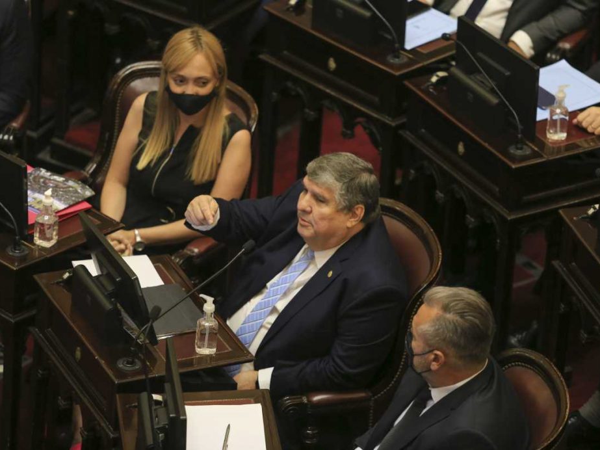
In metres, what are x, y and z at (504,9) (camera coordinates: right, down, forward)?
(0.85, -0.90, 10.31)

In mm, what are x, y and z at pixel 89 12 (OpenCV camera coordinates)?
(-987, -994, 11606)

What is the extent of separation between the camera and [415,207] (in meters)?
9.88

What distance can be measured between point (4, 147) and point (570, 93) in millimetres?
2109

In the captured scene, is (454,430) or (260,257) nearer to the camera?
(454,430)

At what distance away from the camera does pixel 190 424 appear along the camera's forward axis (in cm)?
643

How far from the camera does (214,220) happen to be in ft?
26.3

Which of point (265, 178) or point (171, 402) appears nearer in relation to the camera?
point (171, 402)

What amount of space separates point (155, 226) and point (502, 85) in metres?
1.37

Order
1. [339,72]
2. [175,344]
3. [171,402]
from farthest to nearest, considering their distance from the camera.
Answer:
[339,72] → [175,344] → [171,402]

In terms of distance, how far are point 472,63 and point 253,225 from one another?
1.13 meters

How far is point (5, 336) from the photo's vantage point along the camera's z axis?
784cm

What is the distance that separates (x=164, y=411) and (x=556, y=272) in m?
2.67

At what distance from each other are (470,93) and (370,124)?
1.15 metres

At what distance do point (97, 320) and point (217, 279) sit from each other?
2.22m

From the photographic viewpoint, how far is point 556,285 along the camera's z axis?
333 inches

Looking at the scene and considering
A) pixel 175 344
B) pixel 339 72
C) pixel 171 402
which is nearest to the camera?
pixel 171 402

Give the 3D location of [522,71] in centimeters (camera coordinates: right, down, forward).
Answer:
(73, -51, 814)

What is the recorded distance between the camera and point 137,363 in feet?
22.6

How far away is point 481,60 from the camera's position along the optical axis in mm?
8568

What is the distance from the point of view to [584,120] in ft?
28.4

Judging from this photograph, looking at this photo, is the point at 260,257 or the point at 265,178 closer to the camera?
the point at 260,257

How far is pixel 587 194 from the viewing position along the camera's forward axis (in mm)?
8722
